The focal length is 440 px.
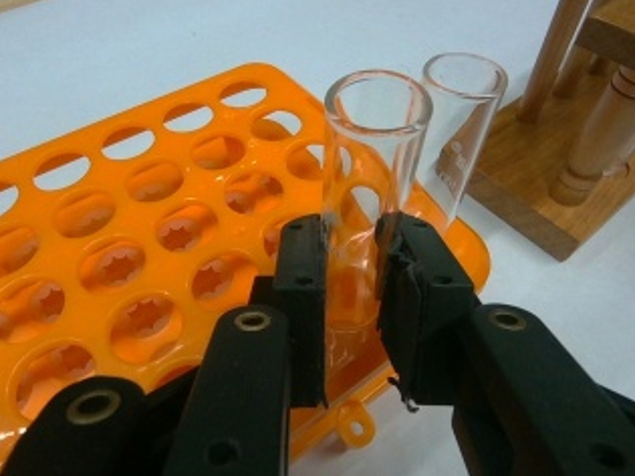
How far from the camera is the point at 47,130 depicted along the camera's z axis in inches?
8.88

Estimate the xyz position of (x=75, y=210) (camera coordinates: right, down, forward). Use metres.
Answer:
(-0.074, -0.008, 0.133)

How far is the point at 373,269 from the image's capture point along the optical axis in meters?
0.09

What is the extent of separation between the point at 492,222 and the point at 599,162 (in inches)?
1.79

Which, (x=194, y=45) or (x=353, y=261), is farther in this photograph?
(x=194, y=45)

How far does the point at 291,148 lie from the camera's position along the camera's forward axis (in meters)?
0.15

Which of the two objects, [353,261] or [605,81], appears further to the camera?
[605,81]

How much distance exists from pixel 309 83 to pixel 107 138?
13.0 cm

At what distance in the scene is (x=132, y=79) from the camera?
25.2 centimetres

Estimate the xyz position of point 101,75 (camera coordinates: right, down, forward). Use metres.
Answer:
(-0.127, -0.095, 0.255)

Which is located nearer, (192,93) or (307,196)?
(307,196)

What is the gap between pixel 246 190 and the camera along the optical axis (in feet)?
0.46

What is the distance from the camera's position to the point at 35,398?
10.1 centimetres

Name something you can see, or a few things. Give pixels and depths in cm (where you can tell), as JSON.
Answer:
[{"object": "clear tube", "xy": [367, 186]}, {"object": "orange rack", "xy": [67, 247], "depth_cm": 12.2}]

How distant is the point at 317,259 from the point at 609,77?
0.22 m

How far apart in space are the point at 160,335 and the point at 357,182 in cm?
6.9

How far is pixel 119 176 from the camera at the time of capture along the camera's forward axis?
138 mm

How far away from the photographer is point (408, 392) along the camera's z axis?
3.25 inches
